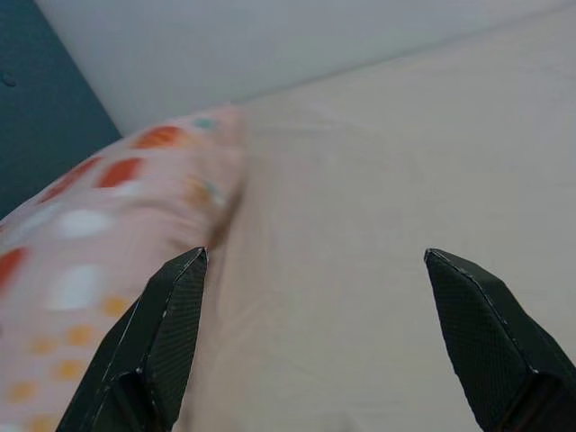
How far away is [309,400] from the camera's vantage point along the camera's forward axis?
0.899 ft

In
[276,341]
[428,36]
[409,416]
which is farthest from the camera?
[428,36]

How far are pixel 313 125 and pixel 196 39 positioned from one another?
1.268 feet

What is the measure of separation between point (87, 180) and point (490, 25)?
93.5cm

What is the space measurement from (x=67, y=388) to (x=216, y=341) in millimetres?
138

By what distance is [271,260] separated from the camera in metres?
0.426

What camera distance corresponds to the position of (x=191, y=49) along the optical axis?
2.936 feet

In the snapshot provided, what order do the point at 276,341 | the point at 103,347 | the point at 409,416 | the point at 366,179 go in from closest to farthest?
1. the point at 103,347
2. the point at 409,416
3. the point at 276,341
4. the point at 366,179

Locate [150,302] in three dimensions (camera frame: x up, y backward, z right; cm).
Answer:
(-2.0, -8.1, -3.0)

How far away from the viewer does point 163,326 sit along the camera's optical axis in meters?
0.076

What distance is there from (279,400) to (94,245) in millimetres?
200

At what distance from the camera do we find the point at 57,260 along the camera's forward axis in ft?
0.969

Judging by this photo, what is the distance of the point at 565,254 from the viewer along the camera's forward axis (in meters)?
0.308

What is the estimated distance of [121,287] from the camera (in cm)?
29.3

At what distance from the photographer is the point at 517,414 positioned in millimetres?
73

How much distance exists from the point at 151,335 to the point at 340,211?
1.323 ft

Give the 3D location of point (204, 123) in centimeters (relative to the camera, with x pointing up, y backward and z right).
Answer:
(12.4, -51.7, -11.8)

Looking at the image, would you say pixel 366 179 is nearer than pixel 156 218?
No

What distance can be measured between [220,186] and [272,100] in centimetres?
52.4

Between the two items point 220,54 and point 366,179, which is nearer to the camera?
point 366,179

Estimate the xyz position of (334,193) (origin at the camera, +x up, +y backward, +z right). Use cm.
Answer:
(2.5, -50.8, 6.5)

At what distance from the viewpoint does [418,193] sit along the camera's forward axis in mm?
446
